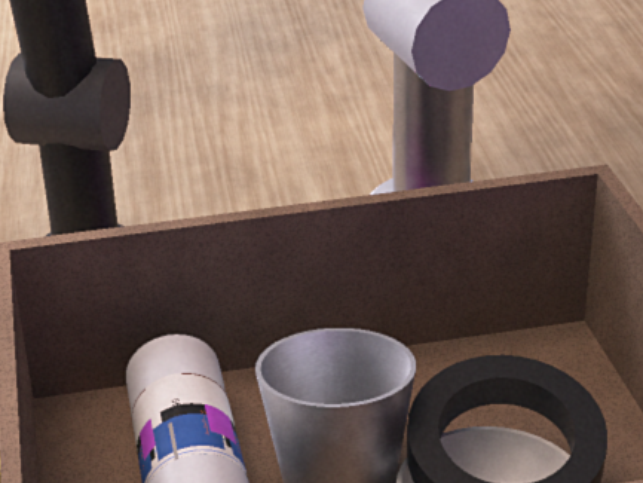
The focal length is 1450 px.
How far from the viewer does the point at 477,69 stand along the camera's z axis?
0.994 metres

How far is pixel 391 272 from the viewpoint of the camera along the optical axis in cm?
95.6

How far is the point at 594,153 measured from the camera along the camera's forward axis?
3.983ft

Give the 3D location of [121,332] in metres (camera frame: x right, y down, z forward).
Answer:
(-0.130, 0.059, 0.936)

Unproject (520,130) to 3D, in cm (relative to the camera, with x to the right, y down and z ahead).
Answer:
(17.0, -9.6, 125.2)

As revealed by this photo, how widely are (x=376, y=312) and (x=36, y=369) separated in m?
0.227

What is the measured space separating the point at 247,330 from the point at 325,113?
37.5 centimetres

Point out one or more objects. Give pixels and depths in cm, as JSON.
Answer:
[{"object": "bottle", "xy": [187, 448], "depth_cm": 81.5}, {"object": "cup", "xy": [337, 440], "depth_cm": 80.3}]

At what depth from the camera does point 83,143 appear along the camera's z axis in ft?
3.161

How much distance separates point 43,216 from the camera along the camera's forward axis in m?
1.149

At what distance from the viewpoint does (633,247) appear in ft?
2.973

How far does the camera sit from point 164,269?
3.010ft

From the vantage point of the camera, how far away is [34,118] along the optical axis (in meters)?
0.955
